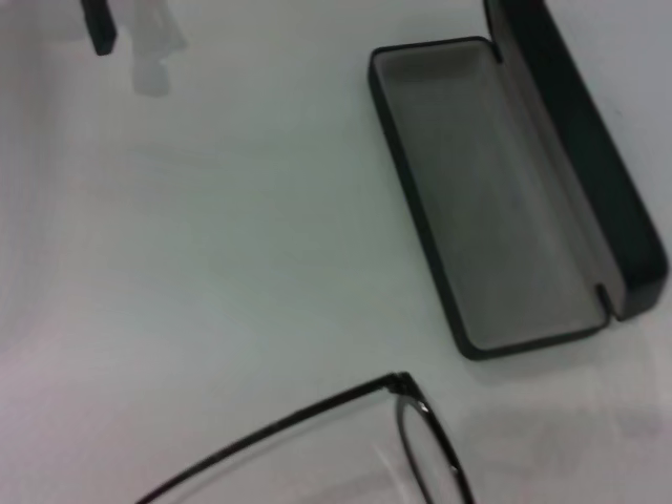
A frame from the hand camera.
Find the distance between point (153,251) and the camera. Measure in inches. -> 12.1 inches
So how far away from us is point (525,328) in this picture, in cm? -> 31.3 centimetres
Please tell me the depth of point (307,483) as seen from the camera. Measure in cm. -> 27.5 centimetres
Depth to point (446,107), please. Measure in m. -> 0.358 metres
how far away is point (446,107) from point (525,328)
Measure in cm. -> 13.1 centimetres
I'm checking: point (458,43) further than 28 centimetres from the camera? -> yes
